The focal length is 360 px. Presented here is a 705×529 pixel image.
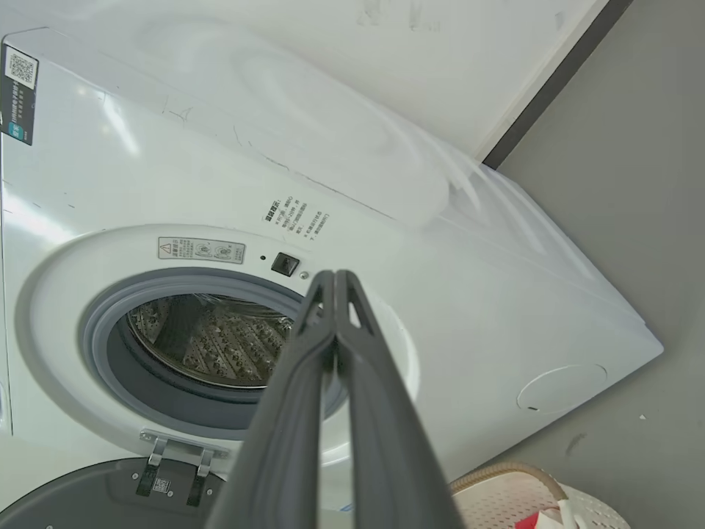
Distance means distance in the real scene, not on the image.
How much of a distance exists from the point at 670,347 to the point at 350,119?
512 mm

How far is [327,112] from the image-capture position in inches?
18.28

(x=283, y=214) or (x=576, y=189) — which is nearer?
(x=283, y=214)

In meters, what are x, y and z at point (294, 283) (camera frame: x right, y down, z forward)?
(-0.060, 0.019, 0.369)

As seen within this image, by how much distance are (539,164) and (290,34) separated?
601 millimetres

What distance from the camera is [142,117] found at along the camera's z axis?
0.244m

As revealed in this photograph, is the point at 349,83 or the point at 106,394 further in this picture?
the point at 349,83

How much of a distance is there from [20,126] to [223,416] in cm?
47.4

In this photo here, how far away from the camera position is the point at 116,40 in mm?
289

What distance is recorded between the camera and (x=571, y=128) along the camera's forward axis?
2.500 ft

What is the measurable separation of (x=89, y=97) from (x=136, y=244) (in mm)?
137

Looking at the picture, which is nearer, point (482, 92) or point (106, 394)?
point (106, 394)

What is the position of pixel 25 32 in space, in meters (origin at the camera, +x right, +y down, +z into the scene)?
(-0.225, -0.160, 0.224)

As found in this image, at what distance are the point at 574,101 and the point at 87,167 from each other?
891mm

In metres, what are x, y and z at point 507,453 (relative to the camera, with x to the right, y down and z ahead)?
(0.250, 0.307, 0.599)

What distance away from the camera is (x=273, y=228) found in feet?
0.997

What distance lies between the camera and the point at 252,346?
833mm

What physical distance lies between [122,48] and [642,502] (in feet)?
2.356

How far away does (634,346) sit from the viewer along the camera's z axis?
0.443 m

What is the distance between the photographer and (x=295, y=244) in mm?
315

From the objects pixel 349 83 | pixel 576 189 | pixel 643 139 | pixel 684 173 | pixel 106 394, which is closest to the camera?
pixel 106 394

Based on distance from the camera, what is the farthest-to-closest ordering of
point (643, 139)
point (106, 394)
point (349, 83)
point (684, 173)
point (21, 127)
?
point (349, 83)
point (643, 139)
point (684, 173)
point (106, 394)
point (21, 127)

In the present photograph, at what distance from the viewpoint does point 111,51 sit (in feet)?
0.887
